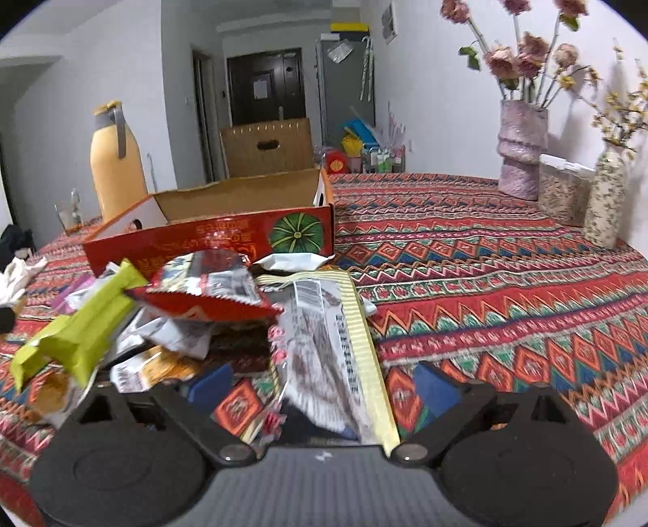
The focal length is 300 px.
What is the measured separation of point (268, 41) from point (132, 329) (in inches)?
199.76

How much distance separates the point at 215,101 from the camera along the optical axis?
3.408 m

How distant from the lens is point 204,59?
9.519 ft

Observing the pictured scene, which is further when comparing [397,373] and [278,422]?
[397,373]

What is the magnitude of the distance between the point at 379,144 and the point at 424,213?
229.4 centimetres

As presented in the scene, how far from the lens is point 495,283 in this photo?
0.929 ft

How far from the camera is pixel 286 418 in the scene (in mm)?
147

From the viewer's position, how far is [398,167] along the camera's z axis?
6.492 ft

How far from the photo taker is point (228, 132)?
1102mm

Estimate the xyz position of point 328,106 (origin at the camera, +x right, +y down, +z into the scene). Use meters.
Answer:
(0.030, -1.869, 2.613)

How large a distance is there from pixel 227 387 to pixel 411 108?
2027mm

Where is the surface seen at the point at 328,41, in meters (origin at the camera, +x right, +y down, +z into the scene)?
(0.034, -2.500, 2.227)

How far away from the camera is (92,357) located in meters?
0.175

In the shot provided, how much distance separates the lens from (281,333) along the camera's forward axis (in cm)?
18.5

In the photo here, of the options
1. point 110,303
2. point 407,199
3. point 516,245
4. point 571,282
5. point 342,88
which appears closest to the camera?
point 110,303

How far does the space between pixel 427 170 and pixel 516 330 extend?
1.594 metres

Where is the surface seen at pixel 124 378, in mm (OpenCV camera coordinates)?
(-151, 64, 184)

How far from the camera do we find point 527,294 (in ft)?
0.859

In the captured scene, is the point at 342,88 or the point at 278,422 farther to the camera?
the point at 342,88

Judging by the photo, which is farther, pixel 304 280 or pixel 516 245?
pixel 516 245

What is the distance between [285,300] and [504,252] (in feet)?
0.996

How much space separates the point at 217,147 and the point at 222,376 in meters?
4.386

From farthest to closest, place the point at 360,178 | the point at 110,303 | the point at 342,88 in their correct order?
the point at 342,88 > the point at 360,178 > the point at 110,303
